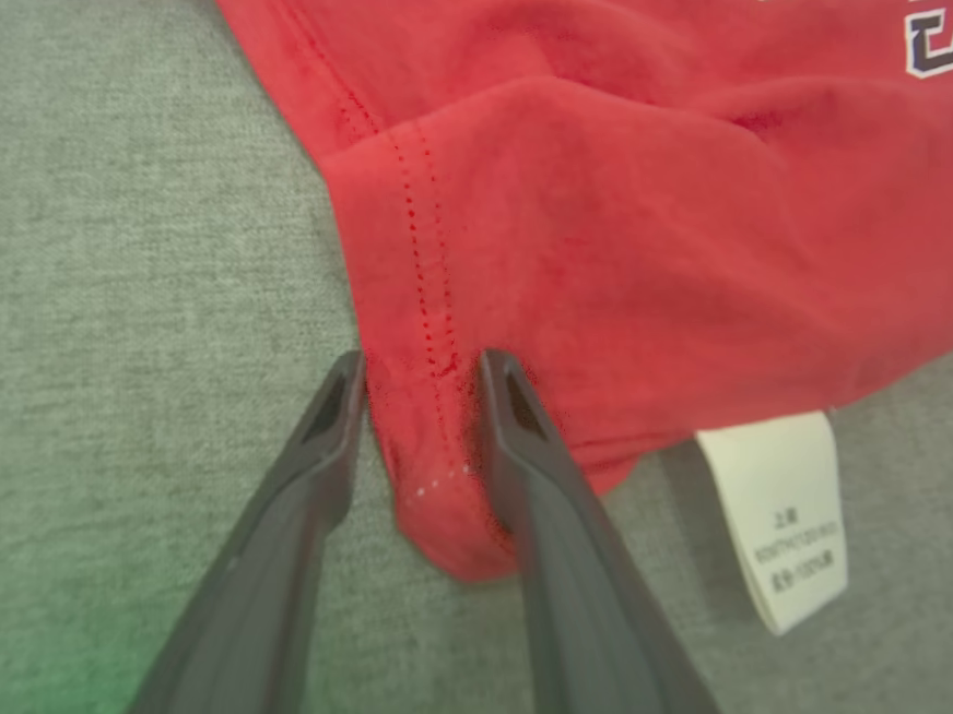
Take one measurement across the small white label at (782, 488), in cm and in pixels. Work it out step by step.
Real span ≈ 3.3 cm
Endpoints: (760, 422), (822, 606)
Span in the image = √((822 - 760)² + (606 - 422)²) = 194 px
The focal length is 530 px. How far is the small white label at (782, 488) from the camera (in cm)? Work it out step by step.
Depth = focal length × real span / span in the image = 530 × 3.3 / 194 = 9.0 cm
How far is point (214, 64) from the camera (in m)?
0.12
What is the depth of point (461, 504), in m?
0.09
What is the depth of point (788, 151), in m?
0.13
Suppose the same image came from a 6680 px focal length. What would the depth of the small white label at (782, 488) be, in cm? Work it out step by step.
Depth = focal length × real span / span in the image = 6680 × 3.3 / 194 = 113.6 cm
